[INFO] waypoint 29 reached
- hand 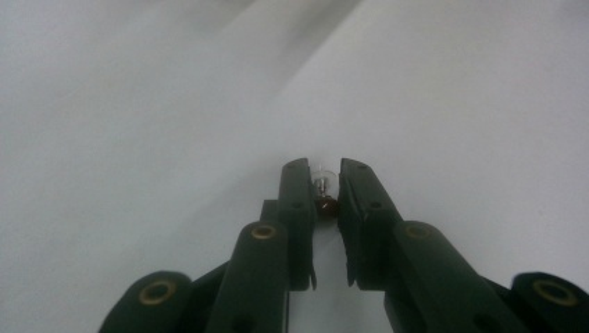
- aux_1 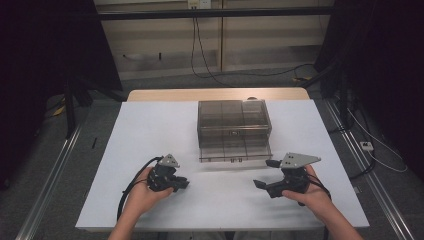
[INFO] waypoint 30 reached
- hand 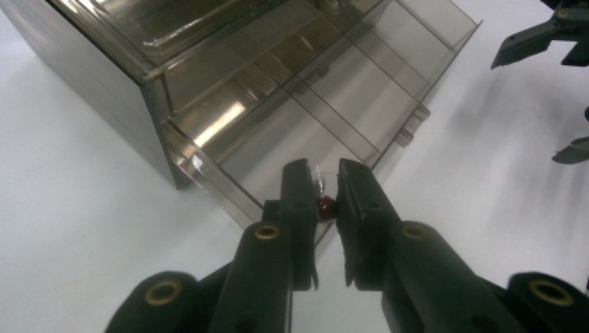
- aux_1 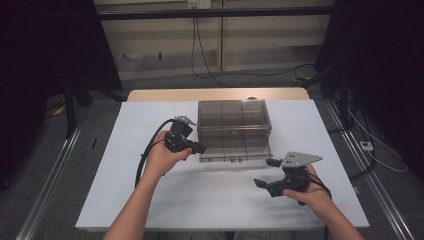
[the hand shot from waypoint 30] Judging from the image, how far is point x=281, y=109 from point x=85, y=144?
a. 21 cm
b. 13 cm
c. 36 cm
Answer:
b
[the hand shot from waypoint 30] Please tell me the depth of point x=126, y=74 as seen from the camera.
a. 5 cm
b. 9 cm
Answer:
b
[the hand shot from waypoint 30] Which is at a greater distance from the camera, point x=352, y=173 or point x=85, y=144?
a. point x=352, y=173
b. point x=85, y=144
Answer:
b
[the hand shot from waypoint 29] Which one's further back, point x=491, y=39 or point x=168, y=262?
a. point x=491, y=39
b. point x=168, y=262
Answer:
a
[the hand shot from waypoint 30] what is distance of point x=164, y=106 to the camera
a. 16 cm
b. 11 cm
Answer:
b
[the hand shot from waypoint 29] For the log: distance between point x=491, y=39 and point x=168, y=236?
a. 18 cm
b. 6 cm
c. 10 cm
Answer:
a
